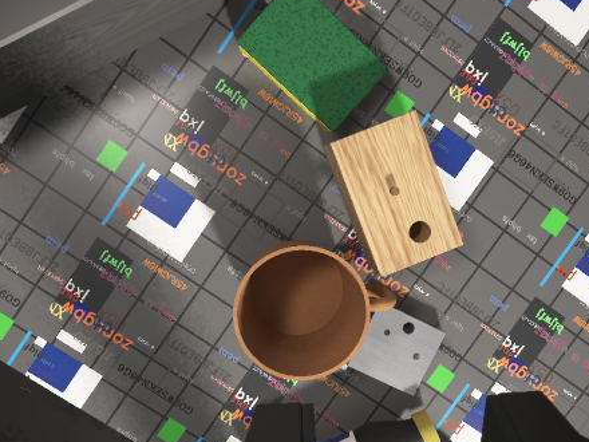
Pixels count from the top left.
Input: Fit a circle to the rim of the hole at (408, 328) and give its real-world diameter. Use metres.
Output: 0.01
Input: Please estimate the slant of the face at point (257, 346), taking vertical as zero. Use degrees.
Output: 4
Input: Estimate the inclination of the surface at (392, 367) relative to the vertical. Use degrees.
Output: 90
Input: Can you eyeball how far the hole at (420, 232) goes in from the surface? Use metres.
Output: 0.03
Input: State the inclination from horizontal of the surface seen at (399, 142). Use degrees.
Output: 0
